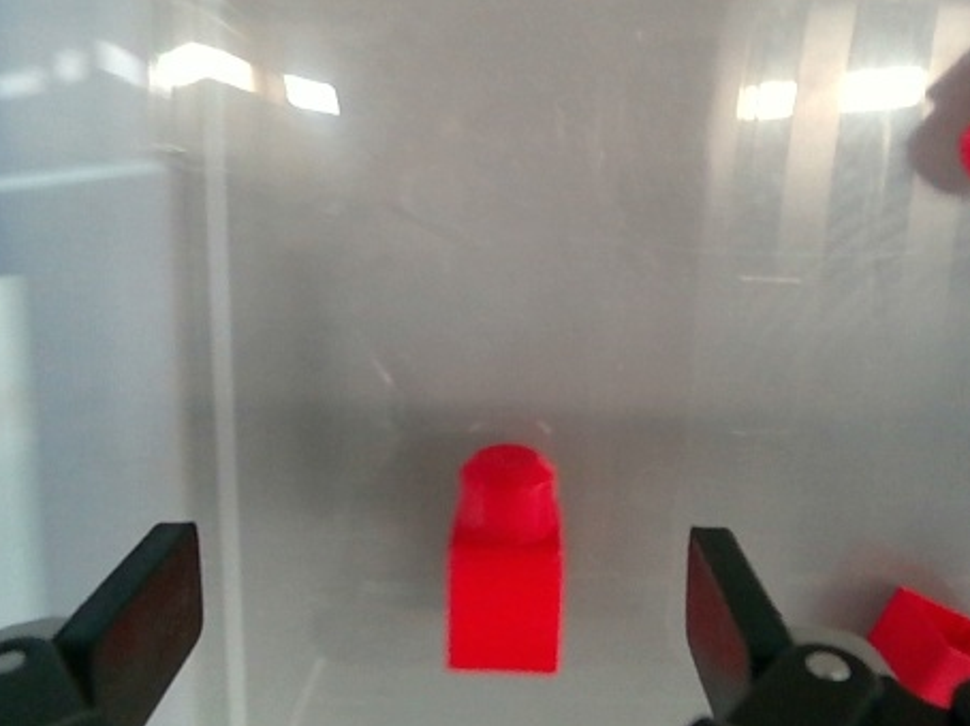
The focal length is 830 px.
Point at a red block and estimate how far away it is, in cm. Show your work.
Position in the image: (505, 562)
Endpoints: (506, 443), (506, 671)
Size in the image = 671 - 443 = 228 px
Actual size ≈ 6.2 cm
Distance from the camera = focal length × actual size / size in the image = 830 × 6.2 / 228 = 22.6 cm
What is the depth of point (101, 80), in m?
0.245
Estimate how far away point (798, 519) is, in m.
0.253
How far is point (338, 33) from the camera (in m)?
0.238
